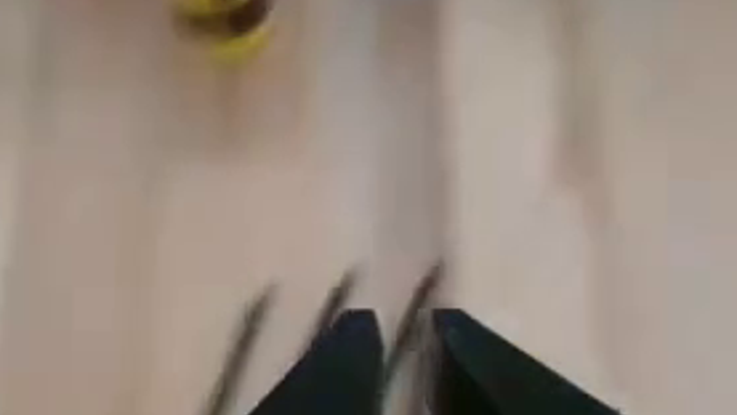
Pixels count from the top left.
Compute the depth of the point at (x=584, y=118) in camera coordinates. Give it in centimeters. Return JSON. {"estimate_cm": 28.4}
What's the depth of the point at (x=560, y=41) in this frame, in centimeters? Return JSON. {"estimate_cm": 29.2}
In three-dimensional space, how far apart are the point at (x=560, y=41) and the point at (x=714, y=395), in centimeters? Return JSON. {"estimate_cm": 12.1}
What is the distance between the point at (x=190, y=33) and the point at (x=435, y=251), measured point to point, in centimeters? Return JSON. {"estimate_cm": 10.2}
Estimate the real-world distance between the point at (x=663, y=357) and the point at (x=621, y=182). Give it in centimeters. Return JSON. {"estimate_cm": 5.5}
